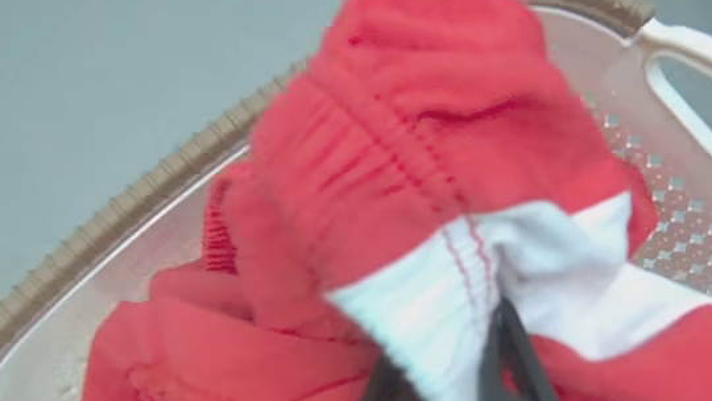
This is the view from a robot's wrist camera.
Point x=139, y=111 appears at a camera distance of 0.40 m.
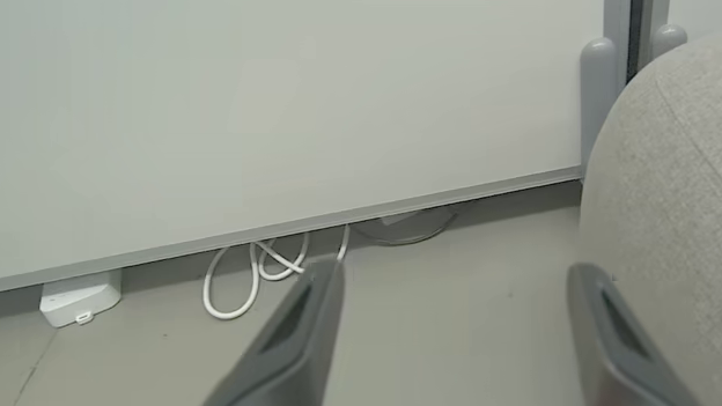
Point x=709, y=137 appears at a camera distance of 0.26 m.
